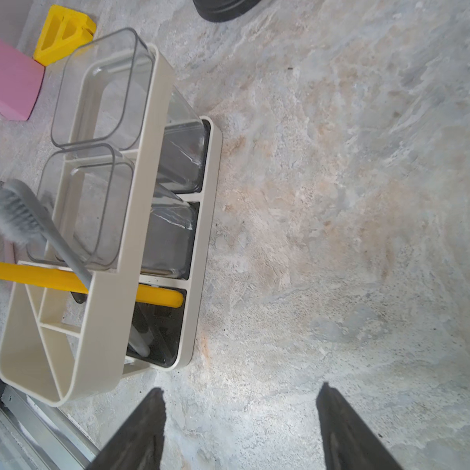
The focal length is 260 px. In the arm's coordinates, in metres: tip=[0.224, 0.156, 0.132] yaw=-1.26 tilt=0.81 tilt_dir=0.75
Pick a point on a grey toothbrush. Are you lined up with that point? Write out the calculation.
Grey toothbrush: pixel (41, 219)
Spot straight below the gripper: (307, 358)
Offset right in the image: about -0.093 m
Offset up in the image: about 0.069 m
Image right, in the arm's axes = (cos(yaw), sin(yaw)) = (cos(-1.26), sin(-1.26)) = (0.306, -0.952)
Image up, in the arm's axes = (-sin(yaw), cos(yaw)) = (0.952, 0.306)
Move = offset right * image right + offset up * image up = -0.093 * (0.306, -0.952) + 0.069 * (0.952, 0.306) = (0.037, 0.110) m
Goal = tip + move = (0.224, 0.156) + (0.037, 0.110) = (0.261, 0.266) m
Length of the move = sqrt(0.037^2 + 0.110^2) = 0.116 m
Lined up (within 0.02 m)? 0.116 >= 0.02, so no
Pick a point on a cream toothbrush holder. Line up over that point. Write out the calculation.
Cream toothbrush holder: pixel (105, 309)
Spot straight below the gripper: (307, 358)
Offset right in the image: about -0.096 m
Offset up in the image: about 0.032 m
Image right, in the arm's axes = (cos(yaw), sin(yaw)) = (cos(-1.26), sin(-1.26)) = (0.306, -0.952)
Image up, in the arm's axes = (-sin(yaw), cos(yaw)) = (0.952, 0.306)
Move = offset right * image right + offset up * image up = -0.096 * (0.306, -0.952) + 0.032 * (0.952, 0.306) = (0.001, 0.101) m
Goal = tip + move = (0.224, 0.156) + (0.001, 0.101) = (0.225, 0.257) m
Length of the move = sqrt(0.001^2 + 0.101^2) = 0.101 m
Lined up to begin with (within 0.02 m)? 0.101 >= 0.02, so no
